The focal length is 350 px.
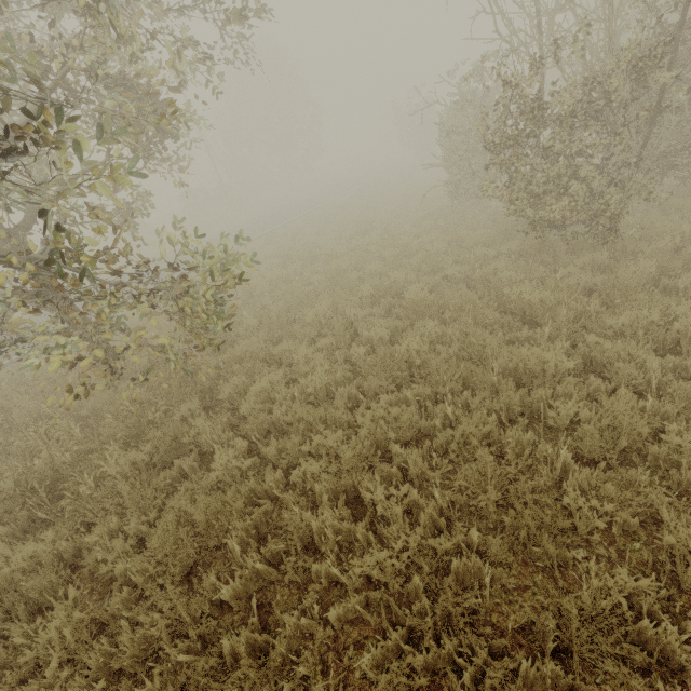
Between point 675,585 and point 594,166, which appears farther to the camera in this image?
point 594,166

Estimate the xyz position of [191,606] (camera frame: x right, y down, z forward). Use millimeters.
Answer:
(-1364, 2311, 3062)

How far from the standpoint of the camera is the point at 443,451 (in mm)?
4254

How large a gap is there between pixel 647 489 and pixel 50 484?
724 centimetres

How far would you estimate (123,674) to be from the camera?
10.1 ft

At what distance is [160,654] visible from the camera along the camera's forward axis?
9.79 feet

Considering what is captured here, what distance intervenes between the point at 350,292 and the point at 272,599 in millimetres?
6523

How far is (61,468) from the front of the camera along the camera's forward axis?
5.01 meters

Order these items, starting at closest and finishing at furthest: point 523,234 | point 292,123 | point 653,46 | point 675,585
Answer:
point 675,585
point 653,46
point 523,234
point 292,123

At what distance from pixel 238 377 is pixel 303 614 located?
3761mm

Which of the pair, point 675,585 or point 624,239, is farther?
point 624,239

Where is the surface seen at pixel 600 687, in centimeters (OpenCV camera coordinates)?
(172, 230, 233)

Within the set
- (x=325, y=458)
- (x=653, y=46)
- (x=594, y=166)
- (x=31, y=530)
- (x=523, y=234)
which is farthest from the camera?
(x=523, y=234)

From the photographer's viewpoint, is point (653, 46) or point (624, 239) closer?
point (653, 46)

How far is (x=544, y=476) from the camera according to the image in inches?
140

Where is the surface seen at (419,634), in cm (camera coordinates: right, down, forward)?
(58, 225, 269)

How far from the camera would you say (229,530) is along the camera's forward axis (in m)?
3.78

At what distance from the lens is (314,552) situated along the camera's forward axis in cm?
359

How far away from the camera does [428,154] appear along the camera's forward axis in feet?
101

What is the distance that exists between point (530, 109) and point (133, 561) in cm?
854

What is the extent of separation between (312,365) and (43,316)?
14.7 metres

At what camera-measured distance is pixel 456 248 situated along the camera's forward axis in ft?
31.9

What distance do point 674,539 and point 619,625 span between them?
765 millimetres
